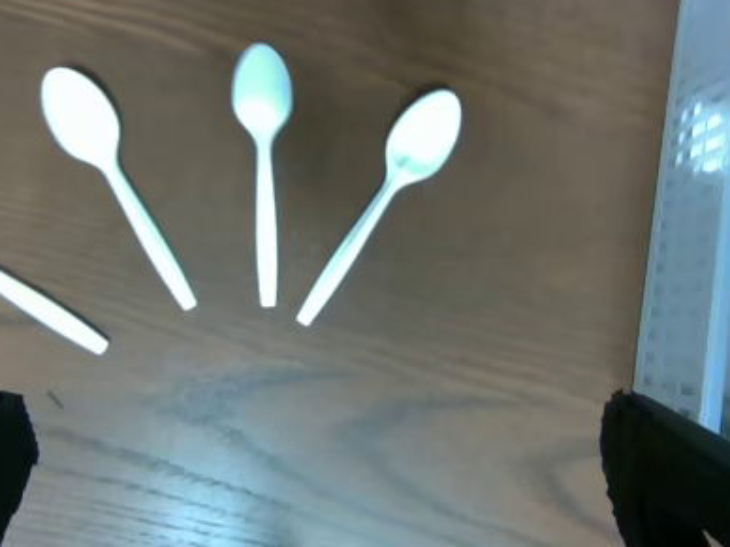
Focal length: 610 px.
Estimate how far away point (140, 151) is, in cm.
38.4
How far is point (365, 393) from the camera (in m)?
0.36
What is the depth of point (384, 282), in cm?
37.5
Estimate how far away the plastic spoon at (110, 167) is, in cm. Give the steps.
Real size ≈ 16.8 cm
Opposite edges: (54, 70), (189, 306)
Size in pixels = sqrt((189 - 54)^2 + (306 - 70)^2) = 272 px
Depth = focal length * real size / size in pixels = 610 * 16.8 / 272 = 37.7 cm
